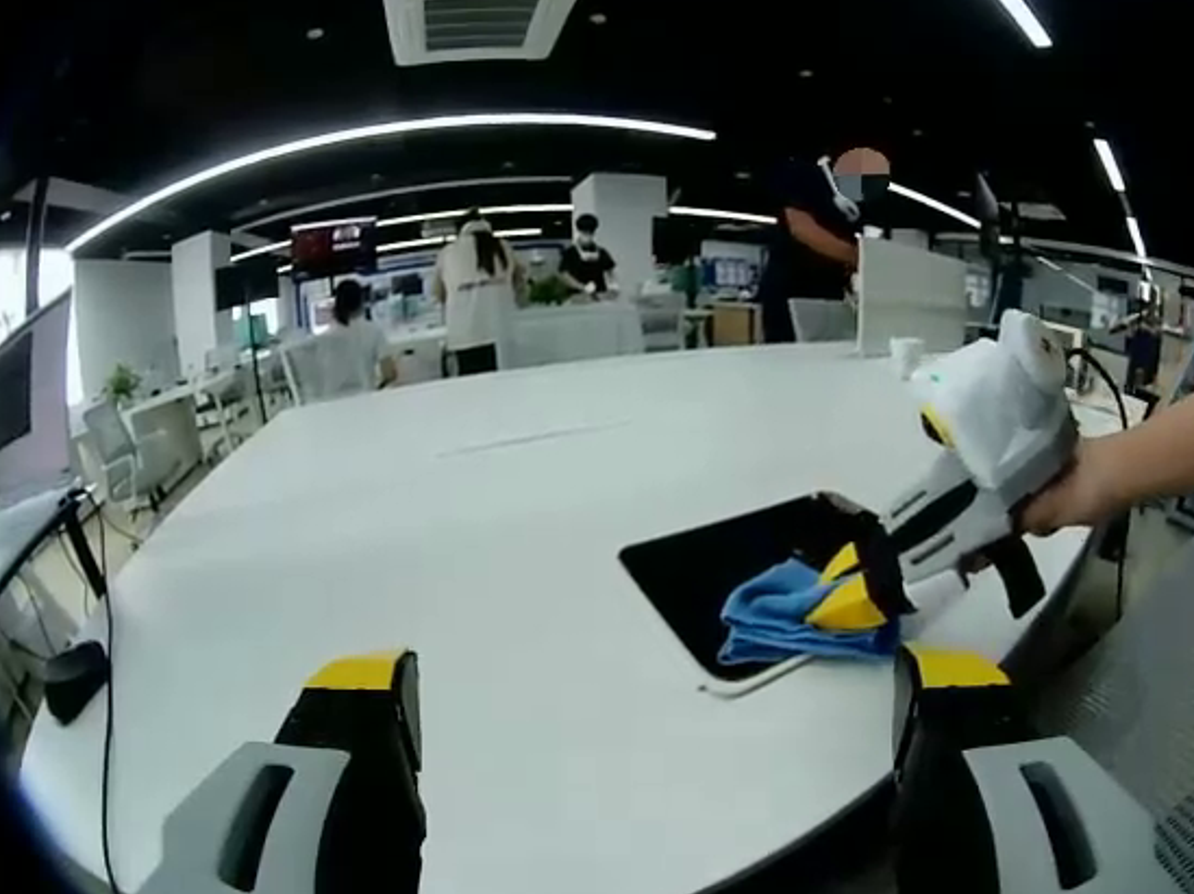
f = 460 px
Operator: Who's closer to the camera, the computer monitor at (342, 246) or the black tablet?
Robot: the black tablet
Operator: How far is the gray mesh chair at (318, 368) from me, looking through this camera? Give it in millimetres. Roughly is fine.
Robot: 1767 mm
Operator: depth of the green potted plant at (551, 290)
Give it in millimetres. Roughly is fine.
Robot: 3443 mm
